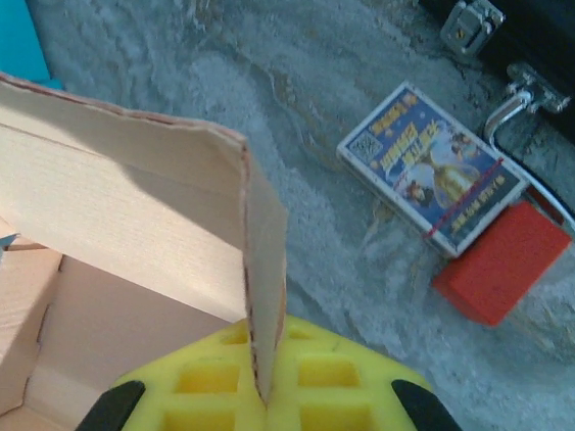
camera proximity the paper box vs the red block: red block
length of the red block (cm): 6
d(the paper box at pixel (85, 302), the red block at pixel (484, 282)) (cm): 22
